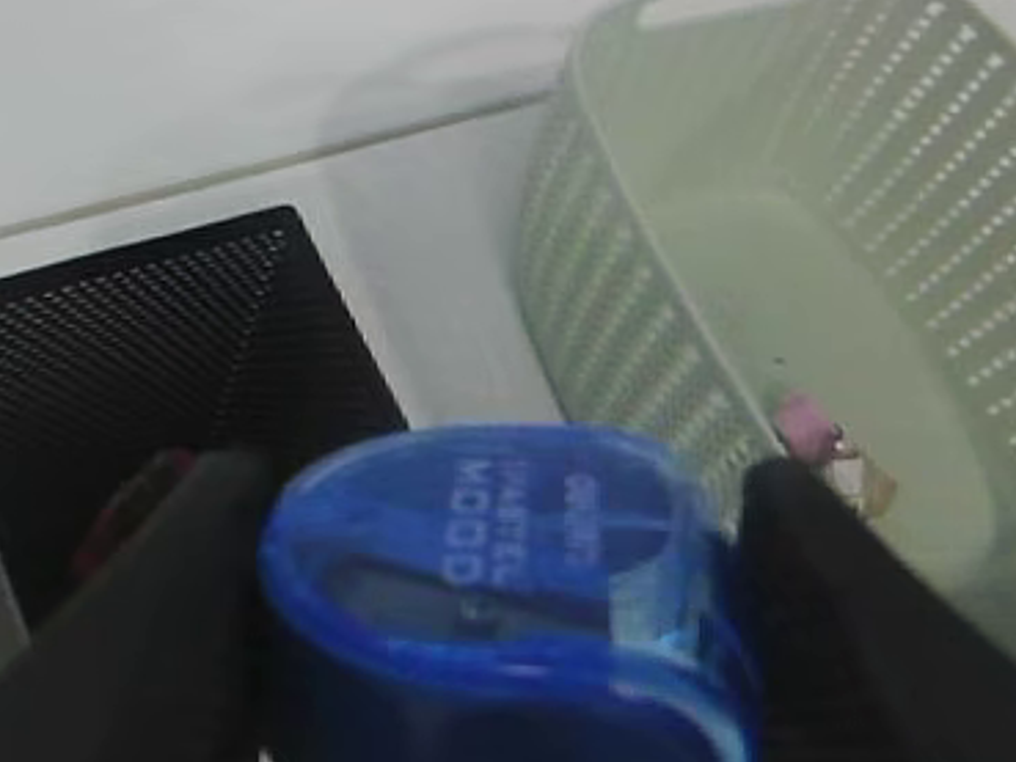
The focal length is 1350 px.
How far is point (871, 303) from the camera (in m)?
0.44
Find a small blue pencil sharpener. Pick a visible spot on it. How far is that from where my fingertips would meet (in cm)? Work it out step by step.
Where the fingertips would meet: at (503, 556), depth ≈ 12.0 cm
Small blue pencil sharpener: at (510, 672), depth ≈ 9.0 cm
Ahead = object depth − fingertip depth = 9.0 − 12.0 = -3.0 cm
Right of the fingertips ≈ 0.0 cm
Down from the fingertips ≈ -0.1 cm
Straight-line distance = √(ahead² + right² + down²) = √((-3.0)² + 0.0² + (-0.1)²) = 3.0 cm
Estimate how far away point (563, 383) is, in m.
0.37
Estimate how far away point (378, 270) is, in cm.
39.1
